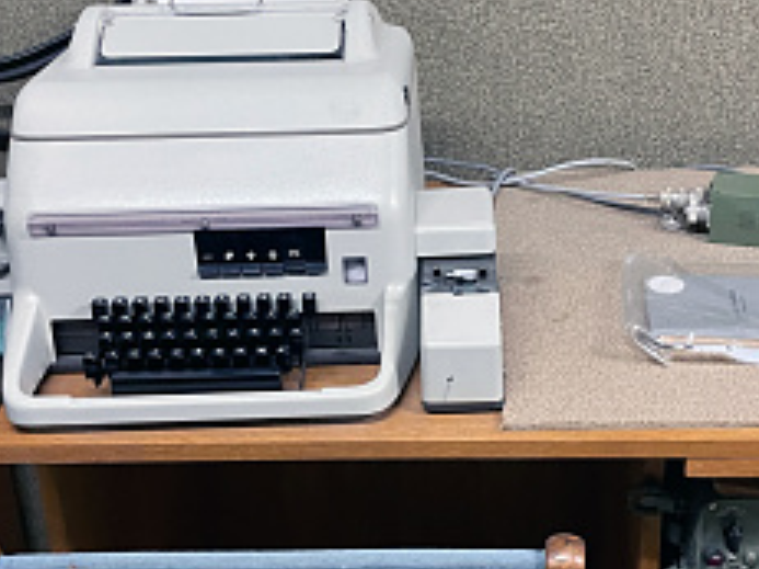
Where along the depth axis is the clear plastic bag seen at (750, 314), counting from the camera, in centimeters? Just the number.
190.2
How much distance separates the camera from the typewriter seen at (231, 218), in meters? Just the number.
1.782
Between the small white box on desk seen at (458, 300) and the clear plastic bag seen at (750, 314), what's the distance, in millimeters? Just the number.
349
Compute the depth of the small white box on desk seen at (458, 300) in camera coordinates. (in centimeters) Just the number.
180.3
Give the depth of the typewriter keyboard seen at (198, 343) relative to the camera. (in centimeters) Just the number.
180.4
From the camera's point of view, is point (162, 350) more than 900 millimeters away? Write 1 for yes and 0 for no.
1
